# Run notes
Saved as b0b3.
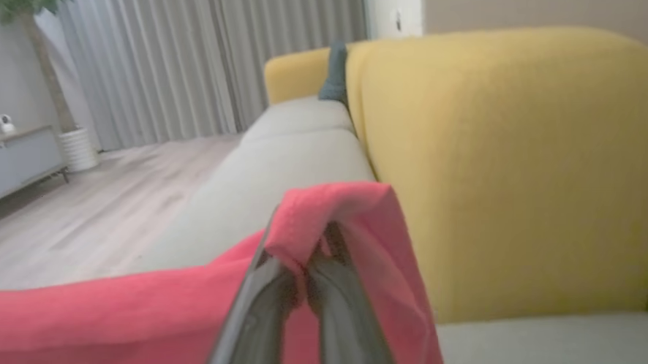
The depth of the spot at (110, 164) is 325 centimetres.
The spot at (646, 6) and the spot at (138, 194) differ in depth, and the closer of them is the spot at (646, 6).
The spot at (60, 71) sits 335 centimetres from the camera.
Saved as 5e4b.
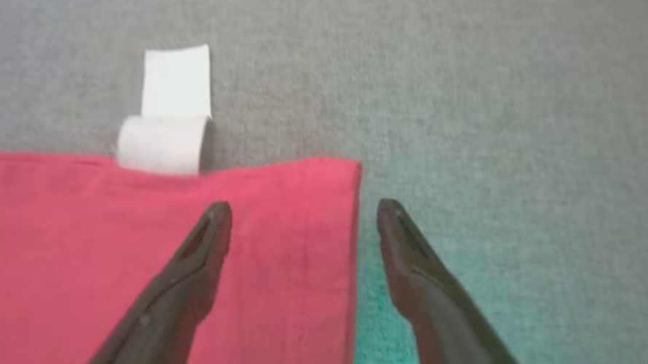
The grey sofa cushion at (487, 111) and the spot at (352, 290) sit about 9 centimetres from each other.
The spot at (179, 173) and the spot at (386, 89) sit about 8 centimetres from each other.
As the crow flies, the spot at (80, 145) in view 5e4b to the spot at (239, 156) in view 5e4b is 6 centimetres.
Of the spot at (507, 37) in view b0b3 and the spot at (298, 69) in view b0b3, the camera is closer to the spot at (507, 37) in view b0b3.
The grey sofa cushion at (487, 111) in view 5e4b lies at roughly 14 centimetres from the camera.
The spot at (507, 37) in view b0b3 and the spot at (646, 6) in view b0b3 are 18 centimetres apart.
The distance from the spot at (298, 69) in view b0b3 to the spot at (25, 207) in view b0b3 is 220 centimetres.
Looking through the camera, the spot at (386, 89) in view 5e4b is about 14 centimetres away.
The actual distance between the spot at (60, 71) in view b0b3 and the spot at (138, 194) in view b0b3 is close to 209 centimetres.
